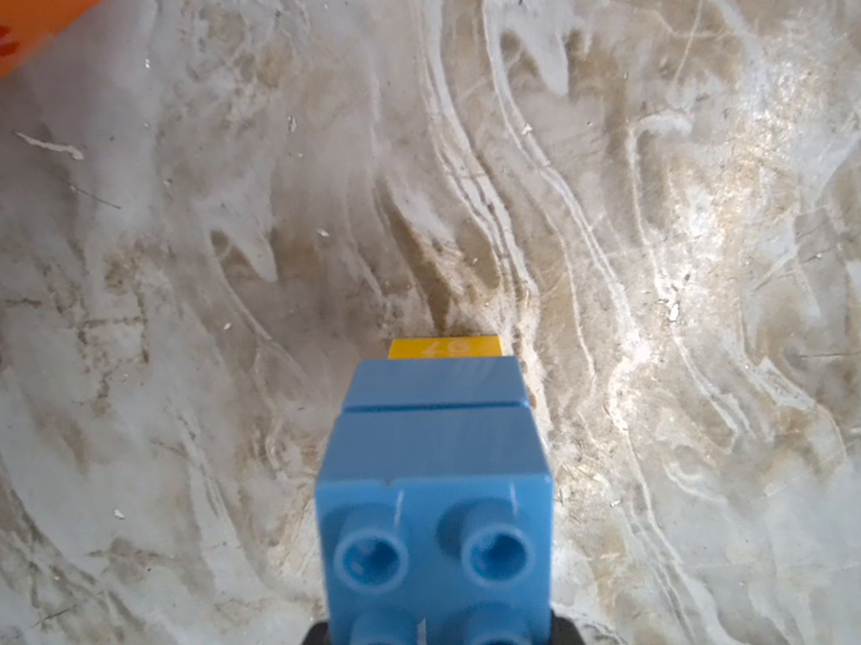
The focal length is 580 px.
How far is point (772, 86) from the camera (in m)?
0.15
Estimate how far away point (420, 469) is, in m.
0.08
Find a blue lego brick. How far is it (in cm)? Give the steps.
Position in the image: (433, 483)
Edges: (326, 588), (548, 588)
Size in pixels = 548 - 326 = 222 px
Physical size ~ 3.0 cm
Depth = focal length * physical size / size in pixels = 580 * 3.0 / 222 = 7.8 cm
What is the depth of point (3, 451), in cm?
18.9
